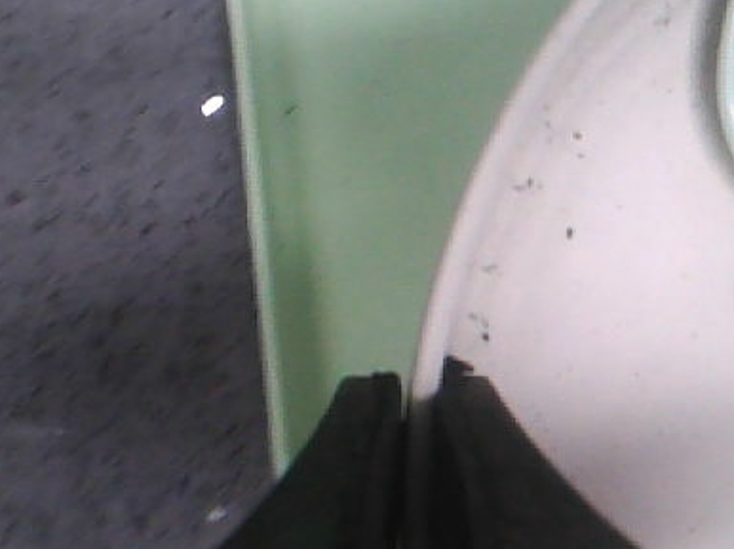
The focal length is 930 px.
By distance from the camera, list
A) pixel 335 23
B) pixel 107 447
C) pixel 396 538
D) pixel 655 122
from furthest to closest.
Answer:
pixel 335 23 → pixel 107 447 → pixel 655 122 → pixel 396 538

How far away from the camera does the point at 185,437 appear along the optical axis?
0.758ft

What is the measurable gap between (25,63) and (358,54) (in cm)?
8.5

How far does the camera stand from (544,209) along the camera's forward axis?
147 millimetres

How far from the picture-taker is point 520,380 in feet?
0.485

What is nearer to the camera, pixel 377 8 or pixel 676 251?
pixel 676 251

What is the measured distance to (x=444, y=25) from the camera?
0.859ft

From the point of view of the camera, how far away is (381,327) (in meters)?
0.246

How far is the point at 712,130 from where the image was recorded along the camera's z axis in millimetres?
161

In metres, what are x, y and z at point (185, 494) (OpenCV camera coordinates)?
(-0.043, 0.052, 0.229)

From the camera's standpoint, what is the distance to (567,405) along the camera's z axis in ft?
0.498

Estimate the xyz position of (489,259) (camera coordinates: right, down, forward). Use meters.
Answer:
(0.019, -0.002, 0.144)

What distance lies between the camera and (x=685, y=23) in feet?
0.515

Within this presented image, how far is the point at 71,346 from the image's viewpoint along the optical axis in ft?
0.746

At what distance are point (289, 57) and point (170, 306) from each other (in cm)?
7.3

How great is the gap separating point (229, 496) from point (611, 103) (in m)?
0.136

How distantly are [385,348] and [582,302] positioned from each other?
0.100 meters

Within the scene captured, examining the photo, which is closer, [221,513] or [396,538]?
[396,538]

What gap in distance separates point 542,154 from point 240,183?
0.114 m

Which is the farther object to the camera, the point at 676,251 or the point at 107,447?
the point at 107,447

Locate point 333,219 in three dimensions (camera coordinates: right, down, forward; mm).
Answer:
(-9, -15, 246)

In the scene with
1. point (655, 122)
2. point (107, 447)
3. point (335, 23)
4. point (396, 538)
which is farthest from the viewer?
point (335, 23)

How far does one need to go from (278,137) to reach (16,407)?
0.091 metres
